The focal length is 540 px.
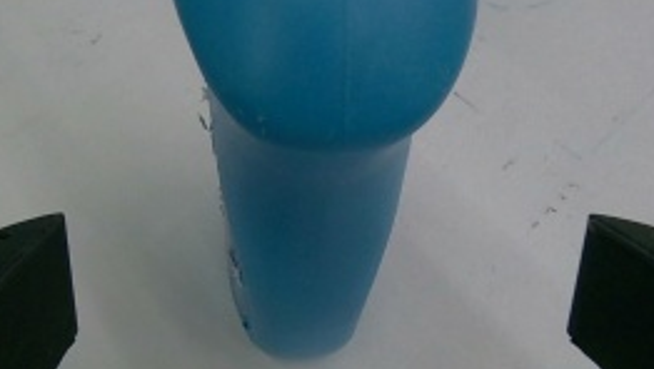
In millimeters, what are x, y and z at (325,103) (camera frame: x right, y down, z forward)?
(0, -12, 80)

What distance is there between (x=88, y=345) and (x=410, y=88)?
177 millimetres

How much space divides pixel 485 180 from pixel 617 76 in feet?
0.328

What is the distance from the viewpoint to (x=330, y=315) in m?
0.155

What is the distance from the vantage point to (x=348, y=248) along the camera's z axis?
12.1 cm

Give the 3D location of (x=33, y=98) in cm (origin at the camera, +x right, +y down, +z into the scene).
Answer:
(-14.8, -4.4, 26.1)

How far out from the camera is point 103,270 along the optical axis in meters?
0.217

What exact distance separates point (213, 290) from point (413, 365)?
0.272 feet

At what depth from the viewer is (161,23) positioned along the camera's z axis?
0.293 metres

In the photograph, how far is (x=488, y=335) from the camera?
216 millimetres

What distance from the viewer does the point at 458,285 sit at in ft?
0.740

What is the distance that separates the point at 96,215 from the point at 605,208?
22.4 centimetres

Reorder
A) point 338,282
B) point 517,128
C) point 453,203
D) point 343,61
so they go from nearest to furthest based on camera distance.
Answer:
point 343,61 → point 338,282 → point 453,203 → point 517,128

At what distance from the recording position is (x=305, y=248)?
0.118 m

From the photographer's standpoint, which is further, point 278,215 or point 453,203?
point 453,203

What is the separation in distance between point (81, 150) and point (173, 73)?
0.204 feet

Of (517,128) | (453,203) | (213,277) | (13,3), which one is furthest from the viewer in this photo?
(13,3)

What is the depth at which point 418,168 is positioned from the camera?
0.834 feet

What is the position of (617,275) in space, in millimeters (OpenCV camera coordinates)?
(45, 14, 89)

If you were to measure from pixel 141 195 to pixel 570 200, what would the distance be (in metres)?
0.191

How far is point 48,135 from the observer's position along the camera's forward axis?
25.0cm

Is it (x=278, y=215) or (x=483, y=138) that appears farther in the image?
(x=483, y=138)

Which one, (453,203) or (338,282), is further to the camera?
(453,203)
